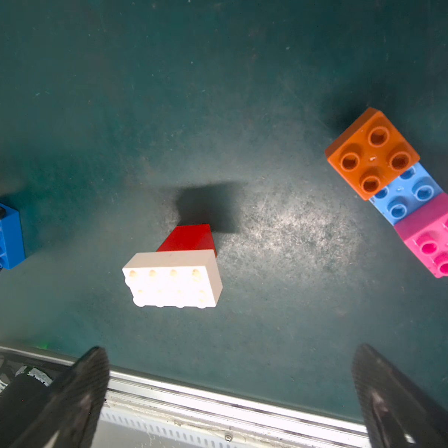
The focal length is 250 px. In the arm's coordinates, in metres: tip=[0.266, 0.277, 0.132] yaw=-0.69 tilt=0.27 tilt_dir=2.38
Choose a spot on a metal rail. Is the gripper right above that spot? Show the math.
Metal rail: at (208, 396)
Where the gripper would land: (263, 221)
Offset right in the image ≈ -0.053 m
Offset up in the image ≈ -0.244 m
Image right, in the arm's axes = (cos(yaw), sin(yaw)) = (cos(-0.69), sin(-0.69)) = (0.771, -0.637)
Image up, in the arm's axes = (-sin(yaw), cos(yaw)) = (0.637, 0.771)
Move = offset right * image right + offset up * image up = -0.053 * (0.771, -0.637) + (-0.244) * (0.637, 0.771) = (-0.196, -0.154) m
Goal = tip + move = (0.266, 0.277) + (-0.196, -0.154) = (0.070, 0.123) m
Distance to move = sqrt((-0.196)^2 + (-0.154)^2) = 0.249 m
Lined up (within 0.02 m)? 0.249 >= 0.02, so no
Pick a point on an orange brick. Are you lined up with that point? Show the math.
Orange brick: at (372, 155)
Where the gripper would land: (263, 221)
Offset right in the image ≈ 0.055 m
Offset up in the image ≈ 0.060 m
Image right, in the arm's axes = (cos(yaw), sin(yaw)) = (cos(-0.69), sin(-0.69)) = (0.771, -0.637)
Image up, in the arm's axes = (-sin(yaw), cos(yaw)) = (0.637, 0.771)
Move = offset right * image right + offset up * image up = 0.055 * (0.771, -0.637) + 0.060 * (0.637, 0.771) = (0.081, 0.011) m
Goal = tip + move = (0.266, 0.277) + (0.081, 0.011) = (0.347, 0.288) m
Distance to move = sqrt(0.081^2 + 0.011^2) = 0.082 m
Lined up (within 0.02 m)? 0.082 >= 0.02, so no
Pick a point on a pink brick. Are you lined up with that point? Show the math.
Pink brick: at (446, 240)
Where the gripper would land: (263, 221)
Offset right in the image ≈ 0.103 m
Offset up in the image ≈ 0.019 m (measured parallel to the ground, though from here the point appears below the landing spot)
Image right, in the arm's axes = (cos(yaw), sin(yaw)) = (cos(-0.69), sin(-0.69)) = (0.771, -0.637)
Image up, in the arm's axes = (-sin(yaw), cos(yaw)) = (0.637, 0.771)
Move = offset right * image right + offset up * image up = 0.103 * (0.771, -0.637) + 0.019 * (0.637, 0.771) = (0.092, -0.051) m
Goal = tip + move = (0.266, 0.277) + (0.092, -0.051) = (0.358, 0.226) m
Distance to move = sqrt(0.092^2 + (-0.051)^2) = 0.105 m
Lined up (within 0.02 m)? 0.105 >= 0.02, so no
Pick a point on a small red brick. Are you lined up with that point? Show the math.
Small red brick: at (190, 238)
Where the gripper would land: (263, 221)
Offset right in the image ≈ -0.054 m
Offset up in the image ≈ -0.011 m
Image right, in the arm's axes = (cos(yaw), sin(yaw)) = (cos(-0.69), sin(-0.69)) = (0.771, -0.637)
Image up, in the arm's axes = (-sin(yaw), cos(yaw)) = (0.637, 0.771)
Move = offset right * image right + offset up * image up = -0.054 * (0.771, -0.637) + (-0.011) * (0.637, 0.771) = (-0.049, 0.026) m
Goal = tip + move = (0.266, 0.277) + (-0.049, 0.026) = (0.217, 0.303) m
Distance to move = sqrt((-0.049)^2 + 0.026^2) = 0.055 m
Lined up (within 0.02 m)? 0.055 >= 0.02, so no
